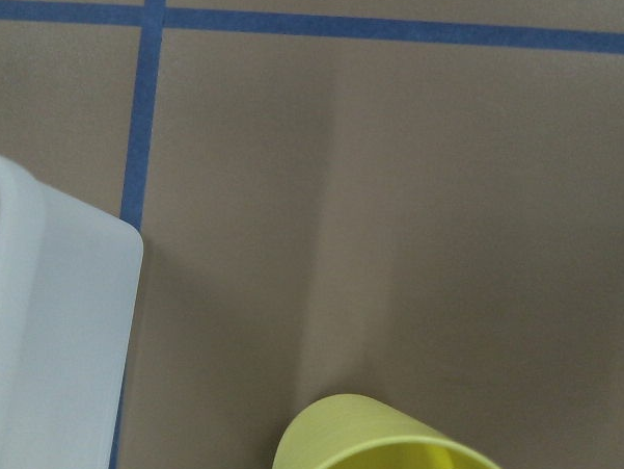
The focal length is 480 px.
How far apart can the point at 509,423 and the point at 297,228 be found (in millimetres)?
121

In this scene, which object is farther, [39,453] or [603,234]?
[603,234]

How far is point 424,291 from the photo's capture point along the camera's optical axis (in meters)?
0.208

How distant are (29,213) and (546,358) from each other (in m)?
0.197

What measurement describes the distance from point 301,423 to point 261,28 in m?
0.172

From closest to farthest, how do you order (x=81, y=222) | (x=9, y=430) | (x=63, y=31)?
(x=9, y=430) < (x=81, y=222) < (x=63, y=31)

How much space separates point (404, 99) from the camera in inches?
8.46

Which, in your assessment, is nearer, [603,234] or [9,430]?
[9,430]

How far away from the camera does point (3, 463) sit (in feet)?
0.397

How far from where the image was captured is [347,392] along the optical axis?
205mm

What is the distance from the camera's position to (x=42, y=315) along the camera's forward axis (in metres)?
0.130

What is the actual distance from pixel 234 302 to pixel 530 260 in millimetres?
129

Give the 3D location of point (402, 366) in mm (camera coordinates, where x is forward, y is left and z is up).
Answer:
(205, -38, -56)

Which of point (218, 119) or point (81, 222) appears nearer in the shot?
point (81, 222)

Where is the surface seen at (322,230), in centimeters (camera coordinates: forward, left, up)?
(21.1, -0.5, 0.2)

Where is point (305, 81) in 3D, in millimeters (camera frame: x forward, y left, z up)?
(217, 3, 68)

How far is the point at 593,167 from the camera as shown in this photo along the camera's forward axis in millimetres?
209

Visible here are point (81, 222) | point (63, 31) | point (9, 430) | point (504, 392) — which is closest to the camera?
point (9, 430)

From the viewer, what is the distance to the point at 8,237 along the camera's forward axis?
11.0 centimetres

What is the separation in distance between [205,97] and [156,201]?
5.2cm

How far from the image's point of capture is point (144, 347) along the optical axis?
0.210 metres

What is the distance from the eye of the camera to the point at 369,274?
209 mm

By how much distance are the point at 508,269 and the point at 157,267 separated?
0.499 feet
